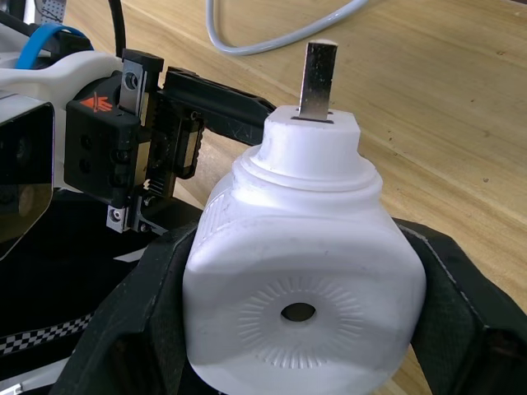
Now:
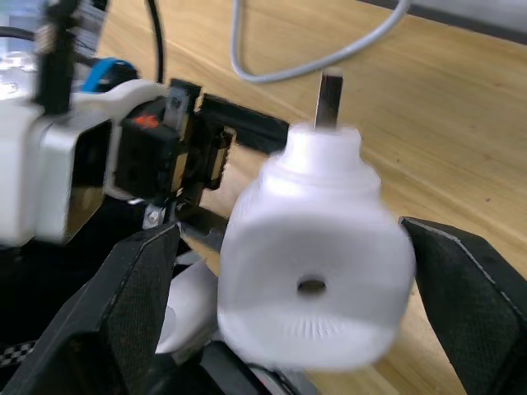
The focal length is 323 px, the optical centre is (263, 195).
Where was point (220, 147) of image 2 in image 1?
[191, 130]
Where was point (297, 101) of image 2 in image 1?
[281, 75]
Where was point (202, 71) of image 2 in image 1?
[177, 42]
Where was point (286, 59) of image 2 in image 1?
[268, 28]
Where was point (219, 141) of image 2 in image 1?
[190, 123]
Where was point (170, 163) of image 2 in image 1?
[130, 153]
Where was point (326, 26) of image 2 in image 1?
out of view
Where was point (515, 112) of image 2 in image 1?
[519, 83]
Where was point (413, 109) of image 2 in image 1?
[407, 81]
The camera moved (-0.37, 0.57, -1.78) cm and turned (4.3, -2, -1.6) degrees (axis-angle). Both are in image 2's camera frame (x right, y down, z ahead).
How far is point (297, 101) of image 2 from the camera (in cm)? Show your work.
Same point in image 1: (281, 75)
Lens distortion: small
Corrected for the turn = (281, 75) rotated by (-4.3, 2, 1.6) degrees = (295, 102)
Parallax in x = 295 - 297 = -2 px, too small to triangulate
Depth by eye: about 27.9 cm
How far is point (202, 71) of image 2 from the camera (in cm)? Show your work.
Same point in image 1: (177, 42)
Lens distortion: small
Corrected for the turn = (177, 42) rotated by (-4.3, 2, 1.6) degrees = (195, 70)
Parallax in x = 195 - 202 = -7 px, too small to triangulate
Depth by eye: about 34.5 cm
